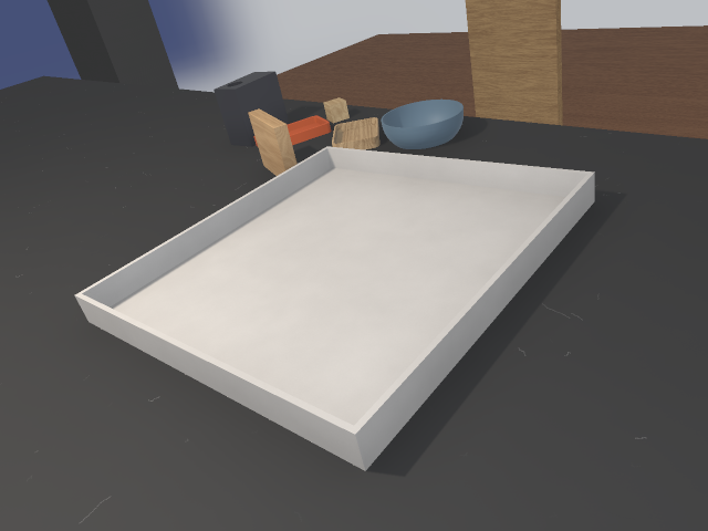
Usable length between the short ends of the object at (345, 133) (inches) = 2.6
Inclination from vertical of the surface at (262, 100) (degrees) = 0
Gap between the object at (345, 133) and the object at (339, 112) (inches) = 1.9
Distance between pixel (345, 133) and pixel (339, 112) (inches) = 2.4
